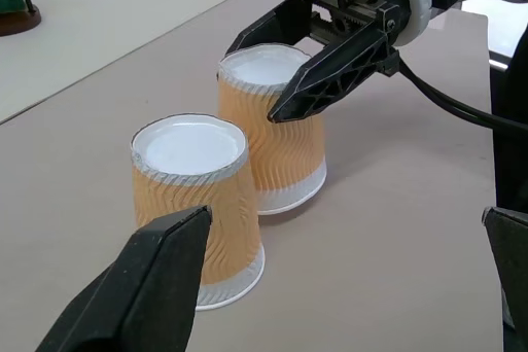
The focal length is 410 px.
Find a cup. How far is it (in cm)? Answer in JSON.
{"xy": [288, 165], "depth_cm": 25.3}
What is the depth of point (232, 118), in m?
0.233
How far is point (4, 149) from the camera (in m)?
0.300
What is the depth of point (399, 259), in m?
0.259
